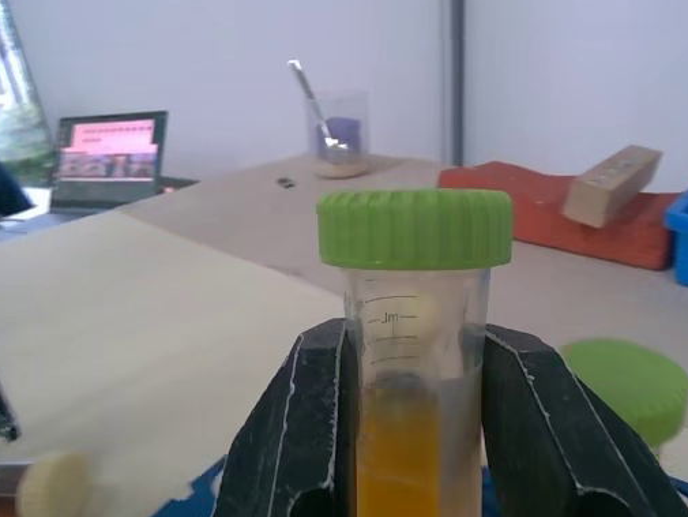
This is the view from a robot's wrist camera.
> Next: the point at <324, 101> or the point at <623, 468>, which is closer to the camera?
the point at <623, 468>
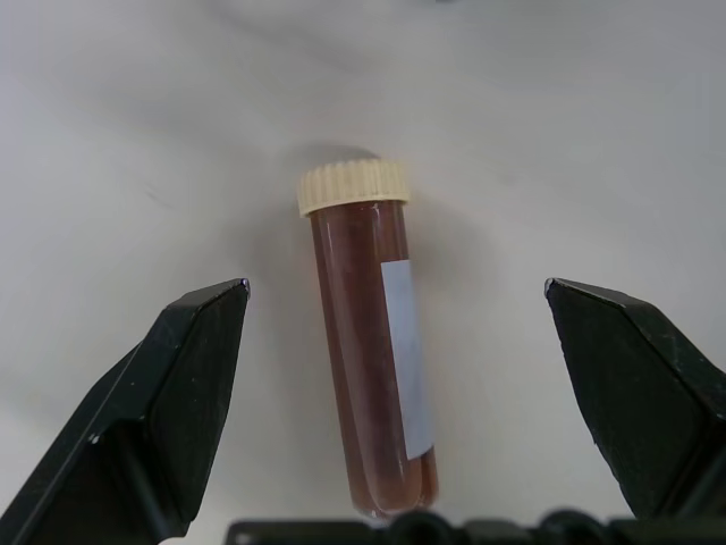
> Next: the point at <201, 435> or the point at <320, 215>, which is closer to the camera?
the point at <201, 435>
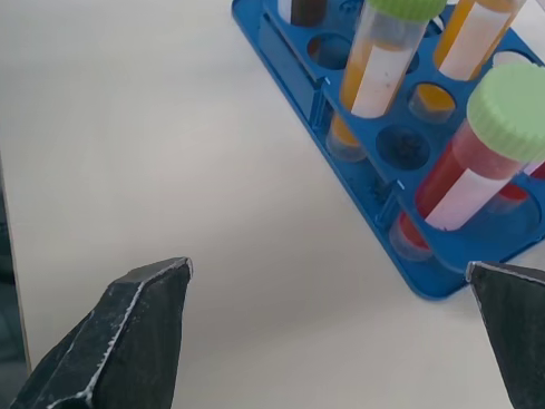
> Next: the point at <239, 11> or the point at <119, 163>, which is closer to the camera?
the point at <119, 163>
